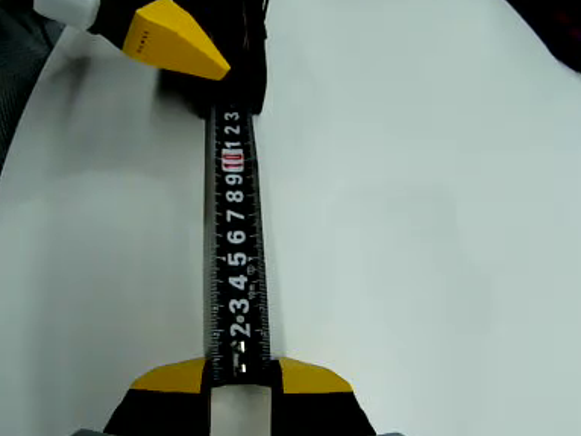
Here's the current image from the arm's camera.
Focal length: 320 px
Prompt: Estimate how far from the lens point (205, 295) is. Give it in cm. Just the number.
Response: 12.9

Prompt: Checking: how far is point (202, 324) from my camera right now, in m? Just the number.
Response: 0.131

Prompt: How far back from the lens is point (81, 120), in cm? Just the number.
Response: 16.5

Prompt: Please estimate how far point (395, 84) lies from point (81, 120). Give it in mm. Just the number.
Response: 205

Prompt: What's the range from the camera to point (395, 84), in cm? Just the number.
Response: 19.1

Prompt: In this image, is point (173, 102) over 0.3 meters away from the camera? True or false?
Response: False.

